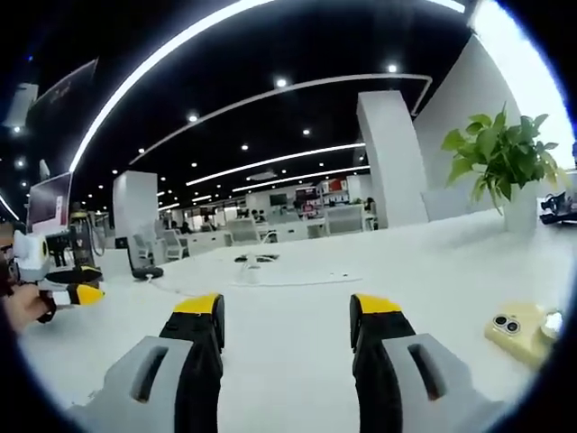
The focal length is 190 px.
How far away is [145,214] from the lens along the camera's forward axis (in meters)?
3.70

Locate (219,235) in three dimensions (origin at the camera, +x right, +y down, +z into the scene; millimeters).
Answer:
(-1004, 310, 2684)

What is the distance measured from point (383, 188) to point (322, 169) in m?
2.57

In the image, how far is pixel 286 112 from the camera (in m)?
3.14

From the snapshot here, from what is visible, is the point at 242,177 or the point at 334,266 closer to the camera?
the point at 334,266

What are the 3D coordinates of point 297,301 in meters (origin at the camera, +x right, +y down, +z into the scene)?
(0.017, 0.142, 0.289)

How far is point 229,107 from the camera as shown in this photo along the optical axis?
2.65 meters

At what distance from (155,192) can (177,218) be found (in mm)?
1008

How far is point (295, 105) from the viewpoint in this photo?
9.653 ft

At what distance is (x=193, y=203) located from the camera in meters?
4.87

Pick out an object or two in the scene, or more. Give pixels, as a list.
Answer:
- phone (523, 331)

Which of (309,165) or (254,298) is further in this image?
(309,165)

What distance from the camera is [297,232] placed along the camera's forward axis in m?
2.38

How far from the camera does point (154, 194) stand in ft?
13.21

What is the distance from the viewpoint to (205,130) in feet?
10.88

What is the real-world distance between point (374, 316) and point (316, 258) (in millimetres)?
496

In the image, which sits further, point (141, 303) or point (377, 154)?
point (377, 154)

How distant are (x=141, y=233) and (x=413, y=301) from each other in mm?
4766
